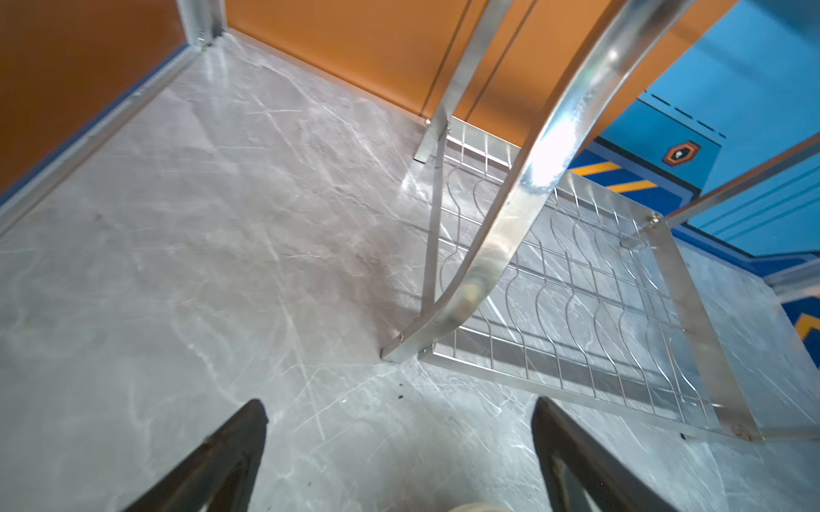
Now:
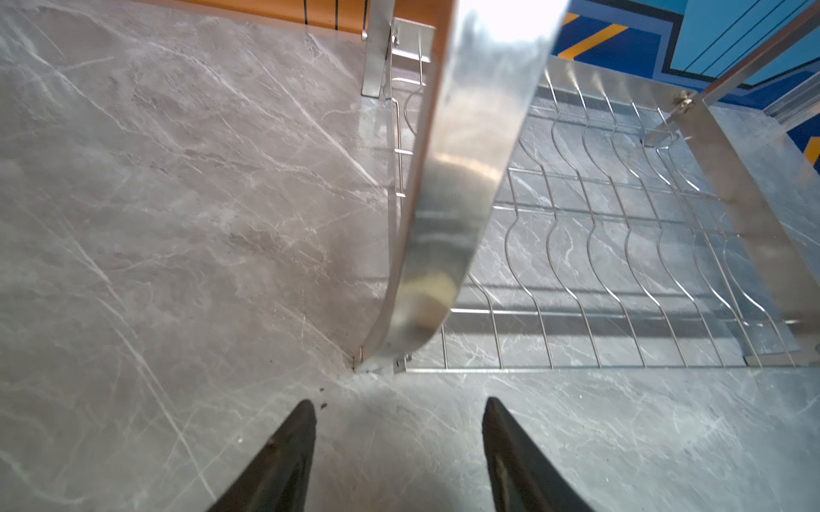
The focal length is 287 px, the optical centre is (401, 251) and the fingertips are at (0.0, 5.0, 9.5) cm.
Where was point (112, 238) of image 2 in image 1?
[284, 233]
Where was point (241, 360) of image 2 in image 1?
[352, 344]
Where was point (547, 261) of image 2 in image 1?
[535, 313]
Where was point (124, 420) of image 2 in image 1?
[275, 359]
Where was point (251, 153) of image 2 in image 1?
[376, 201]
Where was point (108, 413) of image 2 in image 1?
[267, 351]
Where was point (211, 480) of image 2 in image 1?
[322, 421]
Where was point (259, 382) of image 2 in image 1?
[361, 365]
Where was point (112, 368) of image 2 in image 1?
[273, 321]
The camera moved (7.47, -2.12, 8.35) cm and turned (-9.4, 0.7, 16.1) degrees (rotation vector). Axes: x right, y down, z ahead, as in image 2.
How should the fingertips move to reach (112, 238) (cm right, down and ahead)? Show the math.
Match in image 1: (284, 233)
Lens distortion: small
With the camera's turn undone = (284, 233) rotated by (9.4, -0.7, -16.1) degrees = (271, 220)
Parallax in x = 271 - 112 = 159 px
Pixels from centre = 271 - 401 = -130 px
Depth = (focal length * move right - pixels from centre * move ahead) / parallax = (287 * 7.47 - (-130) * 8.35) / 159 = (2143.89 - (-1085.5)) / 159 = 3229.39 / 159 = 20.3 cm
Right of the camera = (x - centre x) * depth / focal length = (112 - 401) * 20.3 / 287 = -20.4 cm
Down from the camera = (y - centre y) * depth / focal length = (238 - 251) * 20.3 / 287 = -0.9 cm
Offset = (right, down, depth) - fingertips = (-20.4, -0.9, 20.3) - (0.0, 5.0, 9.5) = (-20.4, -5.9, 10.8) cm
Between the fingers? no
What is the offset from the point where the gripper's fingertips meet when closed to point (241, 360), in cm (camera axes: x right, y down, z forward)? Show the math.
Match in image 1: (352, 344)
Lens distortion: small
With the camera's turn undone = (352, 344) rotated by (9.4, -0.7, -16.1) degrees = (371, 305)
Parallax in x = 371 - 241 = 130 px
Pixels from centre = 371 - 401 = -30 px
Depth = (focal length * move right - pixels from centre * move ahead) / parallax = (287 * 7.47 - (-30) * 8.35) / 130 = (2143.89 - (-250.5)) / 130 = 2394.39 / 130 = 18.4 cm
Right of the camera ~ -10.2 cm
Down from the camera ~ 6.5 cm
Offset = (right, down, depth) - fingertips = (-10.2, 6.5, 18.4) - (0.0, 5.0, 9.5) = (-10.2, 1.5, 8.9) cm
Between the fingers? no
